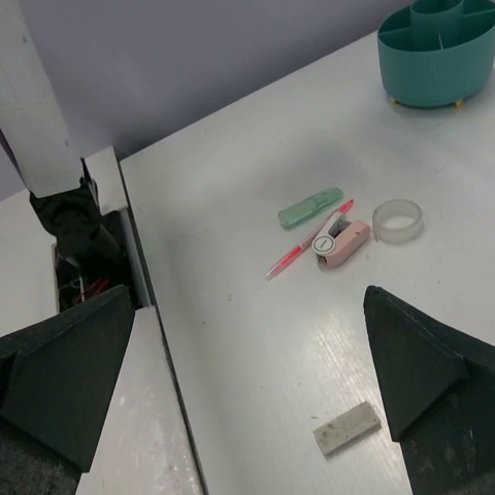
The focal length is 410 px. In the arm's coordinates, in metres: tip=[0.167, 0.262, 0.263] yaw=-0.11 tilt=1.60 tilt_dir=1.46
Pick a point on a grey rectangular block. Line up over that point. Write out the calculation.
Grey rectangular block: pixel (347, 429)
Going straight down, the gripper lands at: (344, 463)
Error right in the picture ~ 0.007 m
Error up in the picture ~ 0.023 m
Picture right, in the arm's axes = (cos(yaw), sin(yaw)) = (cos(-0.11), sin(-0.11)) = (0.994, -0.110)
Picture up, in the arm's axes = (-sin(yaw), cos(yaw)) = (0.110, 0.994)
Move = error right * picture right + error up * picture up = 0.007 * (0.994, -0.110) + 0.023 * (0.110, 0.994) = (0.009, 0.022) m
Goal = tip + move = (0.167, 0.262) + (0.009, 0.022) = (0.176, 0.284) m
Distance to move = sqrt(0.009**2 + 0.022**2) = 0.024 m
Lined up before moving (within 0.02 m)? 0.024 >= 0.02, so no
